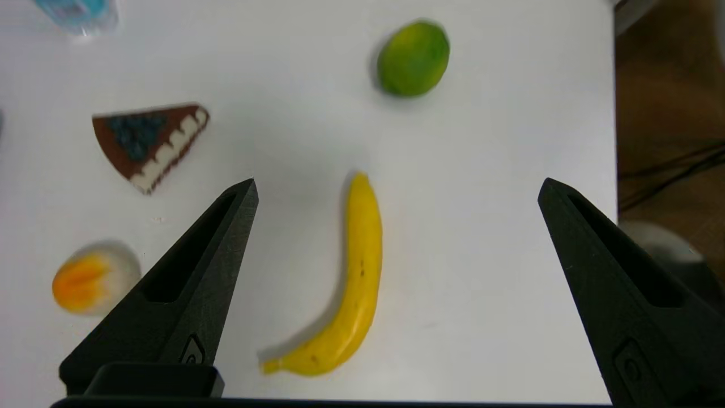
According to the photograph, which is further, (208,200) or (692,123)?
(692,123)

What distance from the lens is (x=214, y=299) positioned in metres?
0.085

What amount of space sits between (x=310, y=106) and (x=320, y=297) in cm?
19.9

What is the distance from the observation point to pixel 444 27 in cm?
42.4

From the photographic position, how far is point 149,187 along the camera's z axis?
346 mm

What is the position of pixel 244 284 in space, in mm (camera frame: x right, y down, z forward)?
(-116, 75, 353)

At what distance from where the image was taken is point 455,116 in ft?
1.330

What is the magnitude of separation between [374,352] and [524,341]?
0.153 meters

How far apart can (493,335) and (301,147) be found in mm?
273

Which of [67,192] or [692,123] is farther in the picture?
[692,123]

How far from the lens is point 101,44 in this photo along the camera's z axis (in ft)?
1.245

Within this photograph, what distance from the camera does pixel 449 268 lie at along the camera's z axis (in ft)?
1.230

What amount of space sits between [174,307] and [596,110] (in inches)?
19.12

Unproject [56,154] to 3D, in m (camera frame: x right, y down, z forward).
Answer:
(-0.302, -0.050, 0.356)

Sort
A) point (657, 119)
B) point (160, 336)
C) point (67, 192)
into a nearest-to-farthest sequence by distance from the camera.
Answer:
point (160, 336)
point (67, 192)
point (657, 119)

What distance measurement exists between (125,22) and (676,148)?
1.681 metres

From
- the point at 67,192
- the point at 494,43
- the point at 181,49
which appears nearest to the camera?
the point at 67,192

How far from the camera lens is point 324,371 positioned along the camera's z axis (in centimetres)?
31.9

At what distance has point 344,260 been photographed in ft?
1.200

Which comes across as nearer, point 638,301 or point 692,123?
point 638,301

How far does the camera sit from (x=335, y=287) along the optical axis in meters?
0.361

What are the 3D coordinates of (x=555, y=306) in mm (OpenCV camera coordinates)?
(198, 104, 379)

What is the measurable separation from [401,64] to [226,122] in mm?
187
